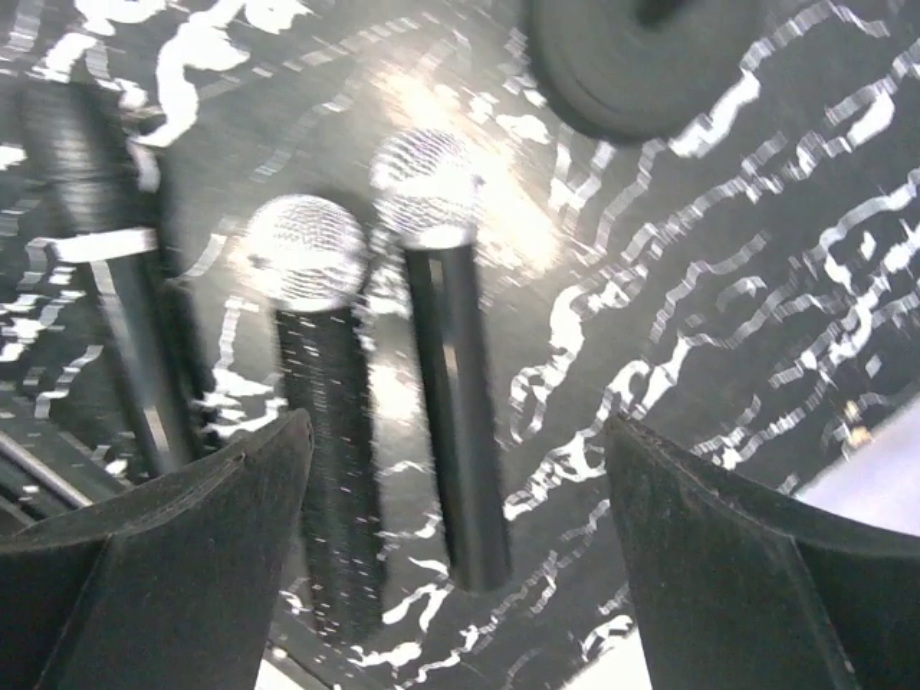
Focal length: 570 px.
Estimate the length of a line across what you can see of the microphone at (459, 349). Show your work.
Actual size ≈ 23.4 cm
Edge pixels: (415, 130), (507, 579)
Size in the image = √((507 - 415)² + (579 - 130)²) = 458 px
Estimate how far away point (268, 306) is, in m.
0.290
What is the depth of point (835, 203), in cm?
29.7
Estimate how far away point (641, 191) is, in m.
0.288
